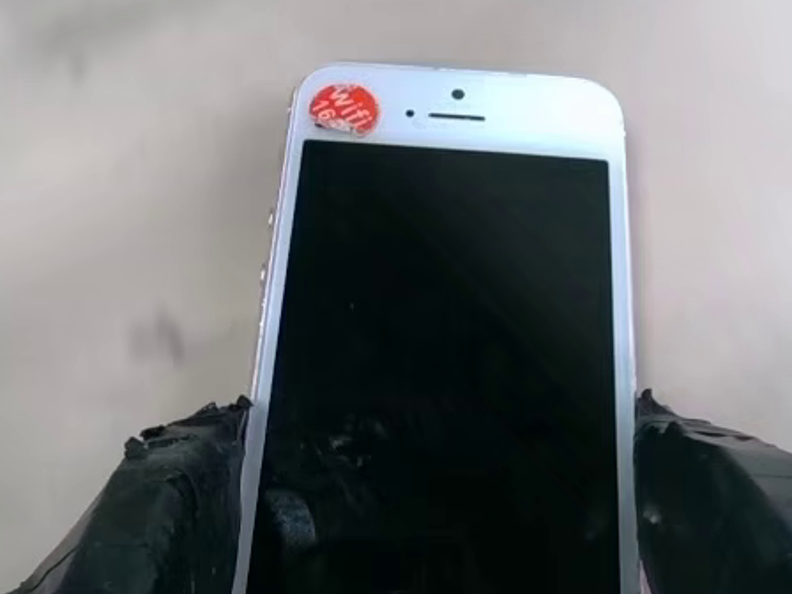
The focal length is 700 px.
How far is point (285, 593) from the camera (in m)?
0.09
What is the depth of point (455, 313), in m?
0.10
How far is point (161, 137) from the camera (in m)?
0.12
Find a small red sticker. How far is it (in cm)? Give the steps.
Location: (345, 108)
Endpoints: (313, 100), (376, 115)
Span in the image = √((376 − 313)² + (115 − 100)²) = 65 px
Physical span ≈ 1.1 cm
Distance = focal length × physical span ÷ span in the image = 700 × 1.1 ÷ 65 = 11.8 cm
